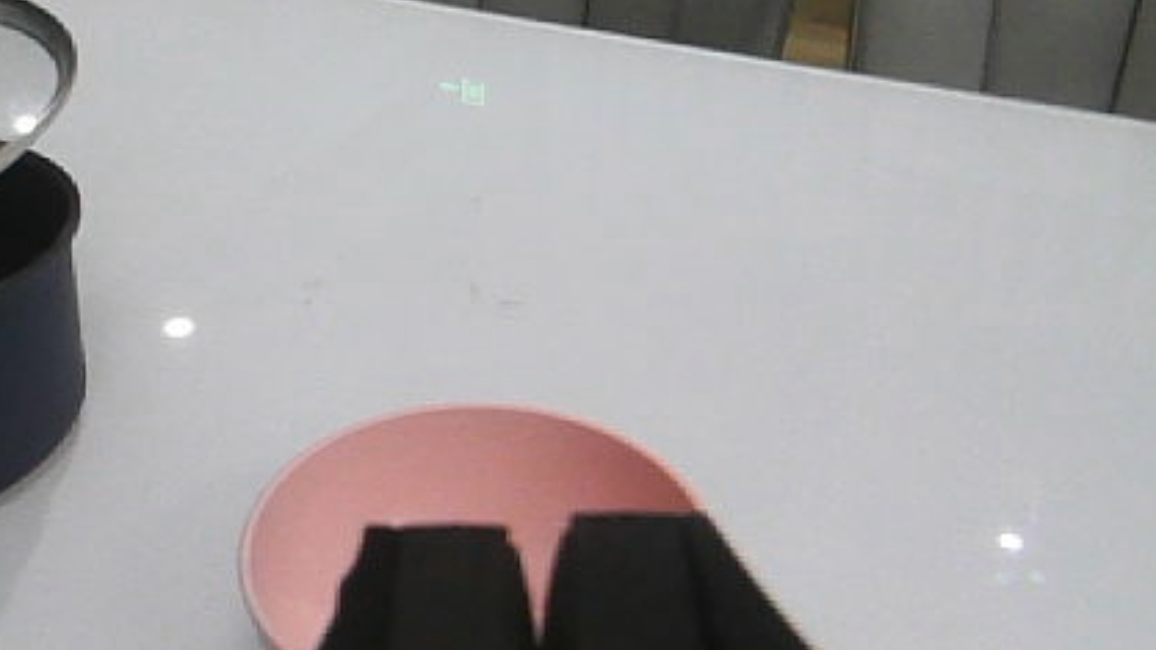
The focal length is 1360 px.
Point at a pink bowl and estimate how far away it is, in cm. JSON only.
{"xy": [518, 468], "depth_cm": 44.0}
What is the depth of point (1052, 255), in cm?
68.3
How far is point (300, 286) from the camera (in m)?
0.625
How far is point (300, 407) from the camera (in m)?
0.540
